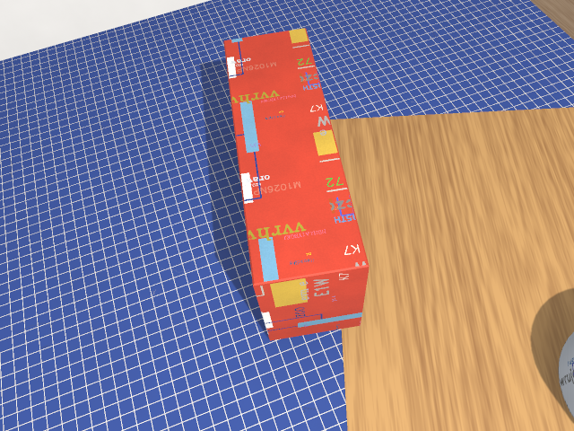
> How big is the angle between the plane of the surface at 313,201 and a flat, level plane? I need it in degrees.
0
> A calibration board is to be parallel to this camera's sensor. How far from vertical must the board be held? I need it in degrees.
57
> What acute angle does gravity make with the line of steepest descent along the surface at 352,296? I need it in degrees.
0
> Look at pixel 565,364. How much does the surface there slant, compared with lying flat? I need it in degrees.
90
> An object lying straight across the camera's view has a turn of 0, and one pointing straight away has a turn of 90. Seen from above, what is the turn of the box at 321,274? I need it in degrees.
82
